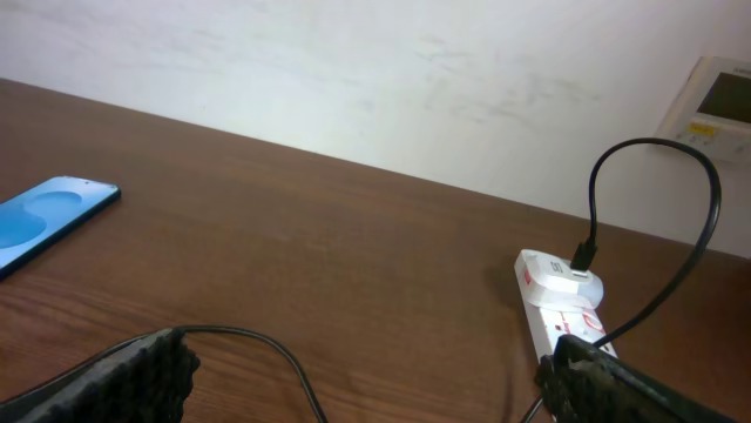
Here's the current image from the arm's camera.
Say whether the arm needs to shift left or right to align with the phone near (42, 213).
Answer: Left.
sideways move needed to align with the white adapter near (561, 291) in centimetres?
Answer: Right: 17.4 cm.
How far away along the pointing direction is the phone near (42, 213) from the gripper fingertips in centimetres?
Answer: 25.0 cm.
What is the forward (approach-axis) distance from the jaw tips to the white adapter near (561, 291) in centimetres?
Answer: 21.8 cm.
